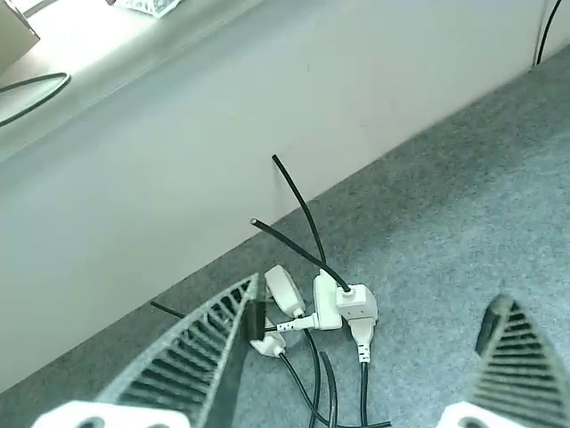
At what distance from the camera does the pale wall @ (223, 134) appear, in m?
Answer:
About 0.379 metres
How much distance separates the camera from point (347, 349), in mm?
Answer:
About 377 millimetres
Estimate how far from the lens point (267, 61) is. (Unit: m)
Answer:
About 0.346 metres
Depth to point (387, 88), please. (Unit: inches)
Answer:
About 16.5 inches
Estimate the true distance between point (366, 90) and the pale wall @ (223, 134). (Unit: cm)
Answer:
About 15.2 centimetres
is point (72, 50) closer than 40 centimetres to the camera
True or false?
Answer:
True
